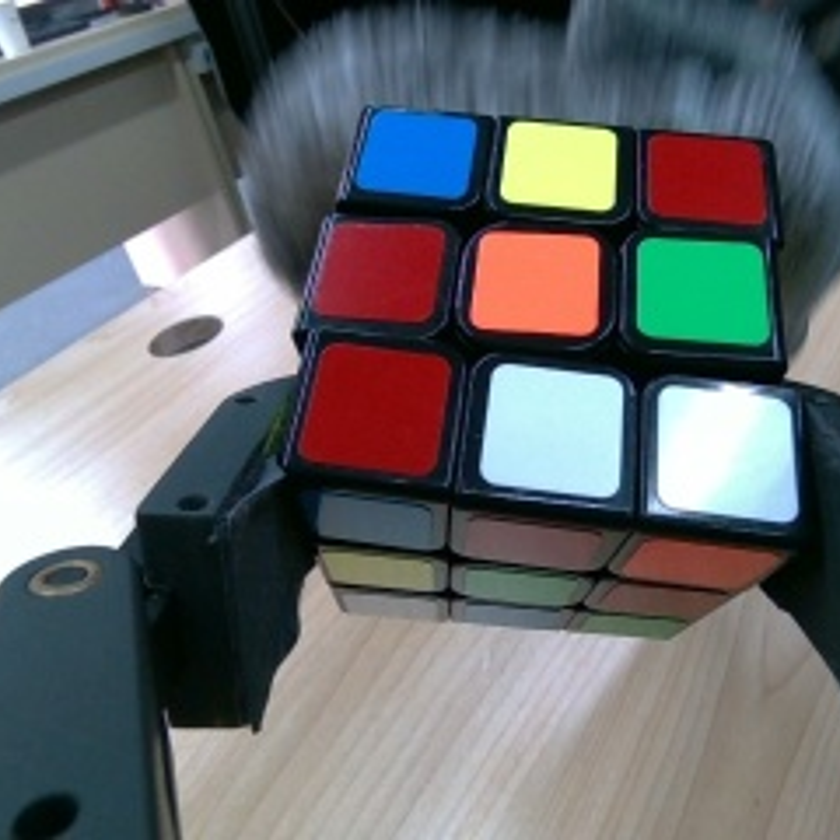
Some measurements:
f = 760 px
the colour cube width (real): 2.2 in
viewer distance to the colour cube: 3.2 in
